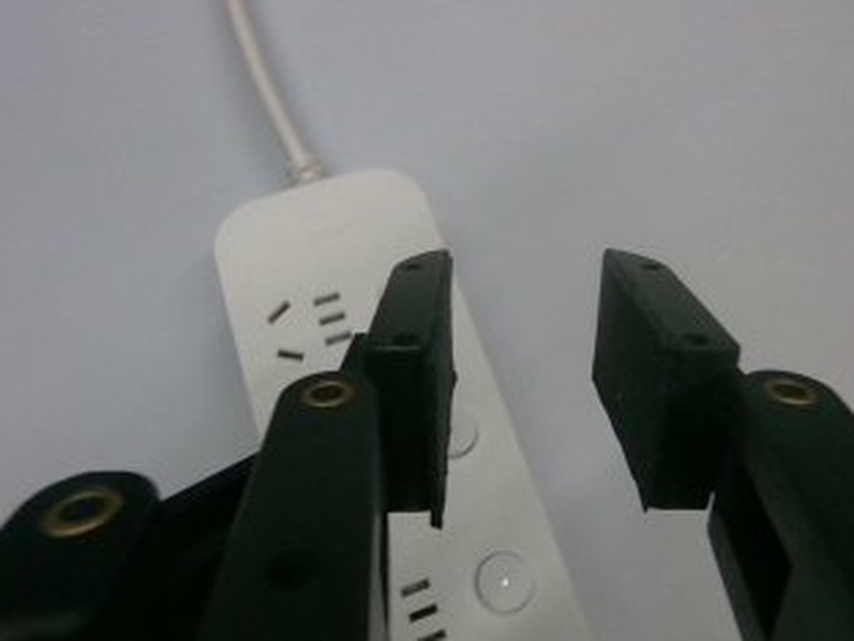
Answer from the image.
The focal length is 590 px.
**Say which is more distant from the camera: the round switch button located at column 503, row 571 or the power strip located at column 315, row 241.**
The power strip.

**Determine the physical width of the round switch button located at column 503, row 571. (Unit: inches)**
0.6 inches.

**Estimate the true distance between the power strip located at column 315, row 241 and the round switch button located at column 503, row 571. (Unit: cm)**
11.1 centimeters.

